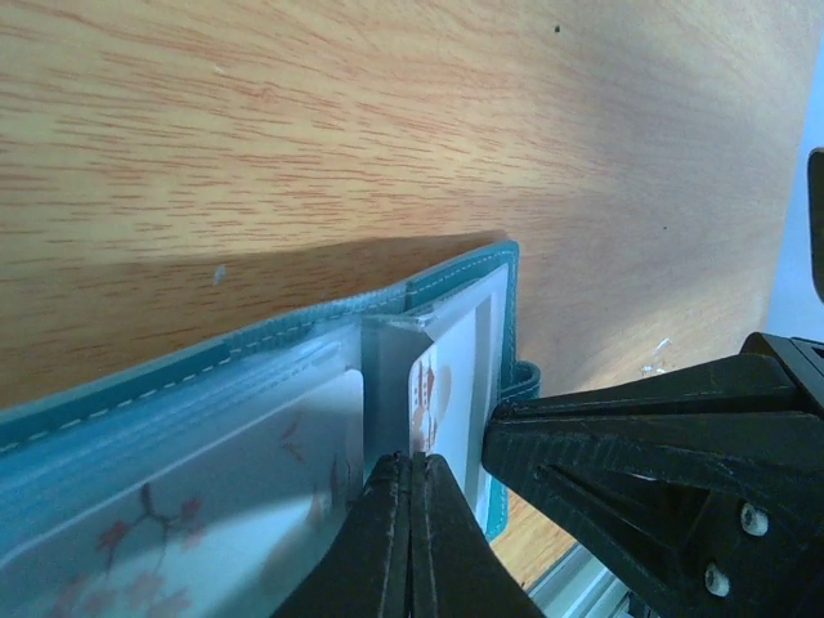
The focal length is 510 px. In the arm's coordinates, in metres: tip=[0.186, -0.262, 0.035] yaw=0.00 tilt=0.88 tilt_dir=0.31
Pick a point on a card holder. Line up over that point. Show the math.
Card holder: at (262, 417)
Spot straight below the gripper: (365, 460)
Error right in the picture ~ -0.023 m
Error up in the picture ~ 0.017 m
Picture right, in the arm's axes = (cos(yaw), sin(yaw)) = (cos(0.00), sin(0.00)) = (1.000, 0.000)
Picture up, in the arm's axes = (-sin(yaw), cos(yaw)) = (0.000, 1.000)
Move = error right * picture right + error up * picture up = -0.023 * (1.000, 0.000) + 0.017 * (0.000, 1.000) = (-0.023, 0.017) m
Target = tip + move = (0.186, -0.262) + (-0.023, 0.017) = (0.163, -0.245) m
Length of the move = sqrt((-0.023)**2 + 0.017**2) = 0.029 m
Lined up already (within 0.02 m)? 0.029 >= 0.02, so no
